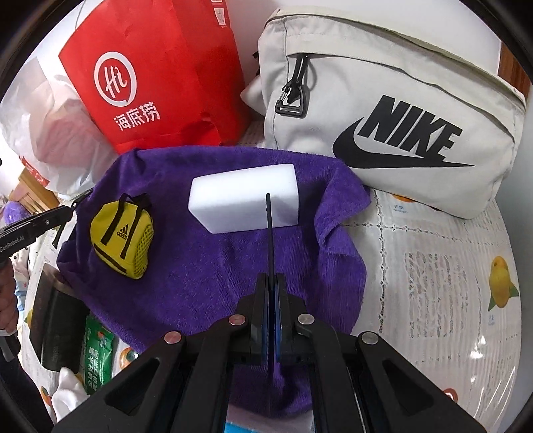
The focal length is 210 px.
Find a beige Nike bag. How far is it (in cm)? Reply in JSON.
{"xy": [386, 110], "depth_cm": 12.7}
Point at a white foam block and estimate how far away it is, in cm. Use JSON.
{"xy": [243, 196], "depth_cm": 13.8}
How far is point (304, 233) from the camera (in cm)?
17.4
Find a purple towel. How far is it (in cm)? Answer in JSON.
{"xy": [213, 273], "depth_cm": 16.9}
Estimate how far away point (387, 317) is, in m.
0.132
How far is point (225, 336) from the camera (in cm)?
6.7
